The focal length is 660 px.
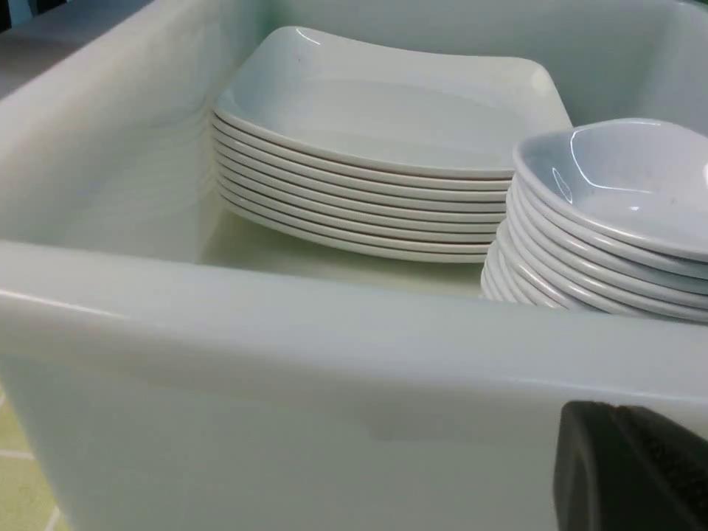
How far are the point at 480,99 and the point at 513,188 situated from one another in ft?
0.841

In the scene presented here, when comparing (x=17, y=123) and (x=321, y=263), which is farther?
(x=321, y=263)

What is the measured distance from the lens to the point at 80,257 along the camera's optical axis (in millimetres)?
168

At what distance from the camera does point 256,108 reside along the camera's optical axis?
1.553 ft

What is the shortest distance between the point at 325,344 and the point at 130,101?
212 millimetres

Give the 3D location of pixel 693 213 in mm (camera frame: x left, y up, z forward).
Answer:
(-163, 25, 319)

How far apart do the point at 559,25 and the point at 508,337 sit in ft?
1.621

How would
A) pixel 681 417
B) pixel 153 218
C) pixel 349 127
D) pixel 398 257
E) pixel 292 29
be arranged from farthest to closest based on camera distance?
pixel 292 29, pixel 349 127, pixel 398 257, pixel 153 218, pixel 681 417

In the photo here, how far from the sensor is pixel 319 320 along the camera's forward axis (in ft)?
0.506

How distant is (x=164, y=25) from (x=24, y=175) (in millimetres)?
166

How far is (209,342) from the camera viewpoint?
148mm

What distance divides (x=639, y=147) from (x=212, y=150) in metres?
0.251

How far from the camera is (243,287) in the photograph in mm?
162

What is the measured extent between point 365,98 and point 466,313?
39.6cm

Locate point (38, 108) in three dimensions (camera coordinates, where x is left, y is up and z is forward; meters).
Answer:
(0.117, 0.059, 0.251)

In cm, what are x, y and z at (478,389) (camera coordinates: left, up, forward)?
(-2.7, -2.7, 14.2)

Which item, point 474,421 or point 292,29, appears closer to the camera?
point 474,421

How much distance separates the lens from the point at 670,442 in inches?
3.91

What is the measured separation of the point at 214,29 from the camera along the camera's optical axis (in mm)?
440

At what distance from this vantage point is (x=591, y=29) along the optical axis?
22.51 inches

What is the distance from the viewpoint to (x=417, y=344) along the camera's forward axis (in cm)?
14.9

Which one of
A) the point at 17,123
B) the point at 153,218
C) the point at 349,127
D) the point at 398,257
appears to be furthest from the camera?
the point at 349,127
